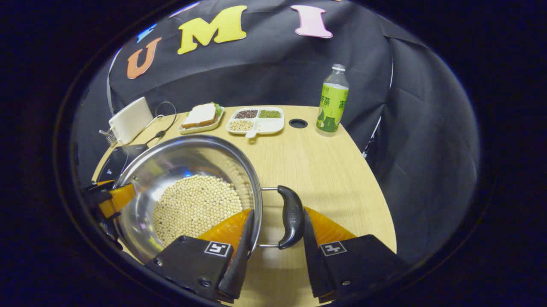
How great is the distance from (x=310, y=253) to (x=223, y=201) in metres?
0.167

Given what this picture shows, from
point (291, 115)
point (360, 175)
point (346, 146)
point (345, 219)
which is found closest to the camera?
point (345, 219)

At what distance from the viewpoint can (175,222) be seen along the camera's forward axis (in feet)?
0.517

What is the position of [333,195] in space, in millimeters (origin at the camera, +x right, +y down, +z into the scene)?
(100, 76, 210)

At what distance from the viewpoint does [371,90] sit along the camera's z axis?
1.612ft

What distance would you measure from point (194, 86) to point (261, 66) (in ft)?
1.100

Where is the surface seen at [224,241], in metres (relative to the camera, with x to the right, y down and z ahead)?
(-0.037, 0.071, 0.077)

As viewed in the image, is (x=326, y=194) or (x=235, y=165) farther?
(x=326, y=194)

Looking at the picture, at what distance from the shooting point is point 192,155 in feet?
0.724

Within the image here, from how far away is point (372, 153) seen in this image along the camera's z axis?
74.0 cm

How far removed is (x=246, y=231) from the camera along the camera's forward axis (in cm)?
9.7

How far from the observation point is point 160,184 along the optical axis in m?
0.200

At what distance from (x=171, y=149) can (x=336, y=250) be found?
0.291m

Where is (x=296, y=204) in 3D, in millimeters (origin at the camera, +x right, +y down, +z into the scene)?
(22, 55, 129)

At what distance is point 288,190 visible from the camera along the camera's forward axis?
145 mm

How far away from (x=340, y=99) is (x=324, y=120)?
0.072m

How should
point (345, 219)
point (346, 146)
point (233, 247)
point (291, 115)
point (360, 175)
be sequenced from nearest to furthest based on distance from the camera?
1. point (233, 247)
2. point (345, 219)
3. point (360, 175)
4. point (346, 146)
5. point (291, 115)

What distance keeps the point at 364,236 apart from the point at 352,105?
70.5cm

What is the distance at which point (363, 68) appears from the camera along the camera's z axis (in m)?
0.416

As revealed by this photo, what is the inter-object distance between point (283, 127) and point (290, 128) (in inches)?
1.02

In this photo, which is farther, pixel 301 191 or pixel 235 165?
pixel 301 191

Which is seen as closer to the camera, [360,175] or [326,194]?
[326,194]

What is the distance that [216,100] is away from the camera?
565mm
